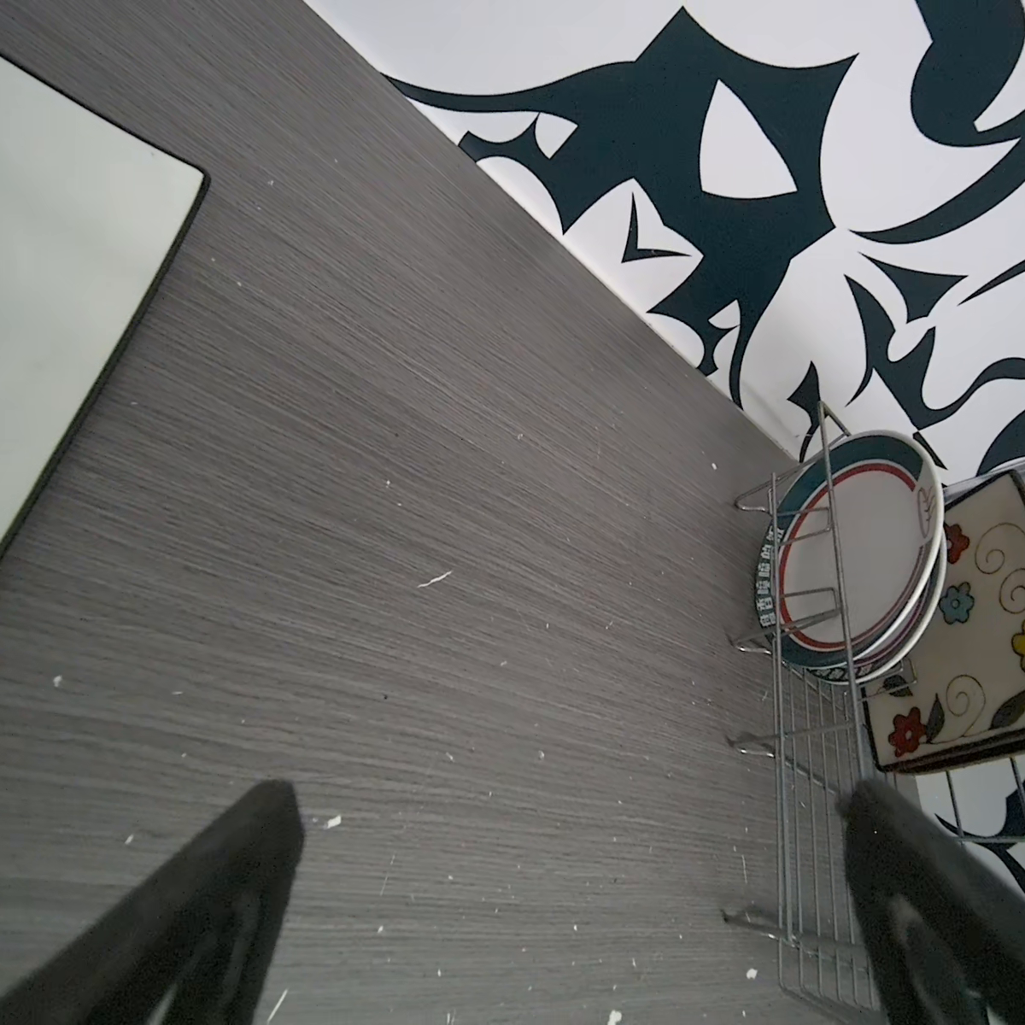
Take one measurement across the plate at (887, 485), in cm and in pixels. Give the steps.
Actual span ≈ 19.6 cm
Opposite edges: (801, 665), (900, 436)
Apparent span = √((900 − 801)² + (665 − 436)²) = 249 px
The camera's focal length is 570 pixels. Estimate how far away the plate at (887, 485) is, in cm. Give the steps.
Depth = focal length × actual span ÷ apparent span = 570 × 19.6 ÷ 249 = 44.9 cm
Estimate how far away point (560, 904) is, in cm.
31.0
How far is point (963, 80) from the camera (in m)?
0.437
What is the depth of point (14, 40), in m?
0.255
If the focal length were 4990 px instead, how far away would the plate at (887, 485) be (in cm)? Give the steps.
Depth = focal length × actual span ÷ apparent span = 4990 × 19.6 ÷ 249 = 392.8 cm
